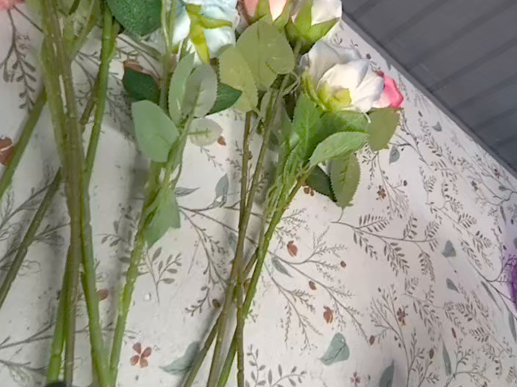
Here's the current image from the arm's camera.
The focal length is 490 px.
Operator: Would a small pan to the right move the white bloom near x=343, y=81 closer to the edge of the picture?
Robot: no
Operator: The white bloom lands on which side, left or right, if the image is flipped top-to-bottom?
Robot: right
